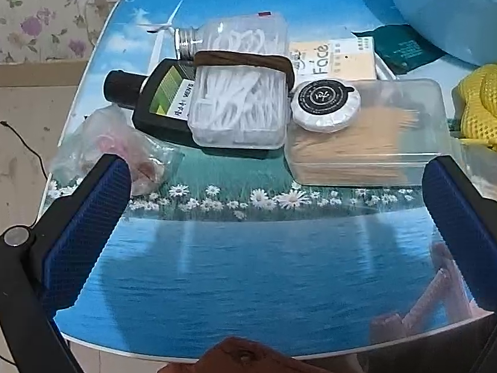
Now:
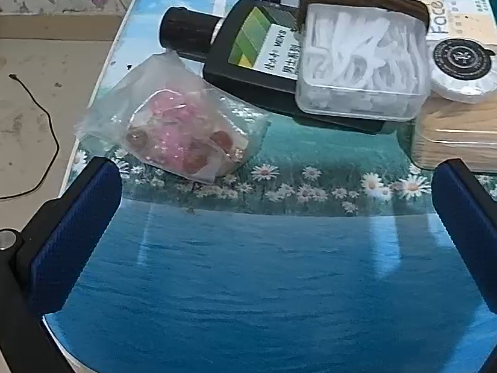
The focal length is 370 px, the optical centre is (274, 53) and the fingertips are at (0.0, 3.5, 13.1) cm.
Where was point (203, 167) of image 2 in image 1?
[134, 188]
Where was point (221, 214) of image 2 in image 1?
[147, 221]
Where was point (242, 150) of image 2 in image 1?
[160, 175]
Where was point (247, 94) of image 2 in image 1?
[163, 134]
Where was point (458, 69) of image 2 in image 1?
[316, 106]
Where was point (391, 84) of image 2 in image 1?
[255, 123]
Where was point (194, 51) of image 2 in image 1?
[129, 103]
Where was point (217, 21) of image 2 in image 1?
[143, 80]
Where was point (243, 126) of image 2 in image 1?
[160, 158]
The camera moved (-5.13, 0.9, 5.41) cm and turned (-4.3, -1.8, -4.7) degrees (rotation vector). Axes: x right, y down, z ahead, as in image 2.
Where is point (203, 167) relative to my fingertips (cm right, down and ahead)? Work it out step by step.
In image 1: (134, 188)
Lens distortion: too large to triangulate
Depth by eye ≈ 14.7 cm
Right of the camera ≈ -3.0 cm
Down from the camera ≈ 4.8 cm
Offset = (right, down, depth) - fingertips = (-3.0, 4.8, 14.7) - (0.0, 3.5, 13.1) = (-3.0, 1.3, 1.6) cm
Between the fingers? maybe
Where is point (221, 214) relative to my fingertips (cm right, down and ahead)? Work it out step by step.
In image 1: (147, 221)
Lens distortion: too large to triangulate
Depth by eye ≈ 14.0 cm
Right of the camera ≈ -2.2 cm
Down from the camera ≈ 6.6 cm
Offset = (right, down, depth) - fingertips = (-2.2, 6.6, 14.0) - (0.0, 3.5, 13.1) = (-2.2, 3.1, 0.9) cm
Between the fingers? no
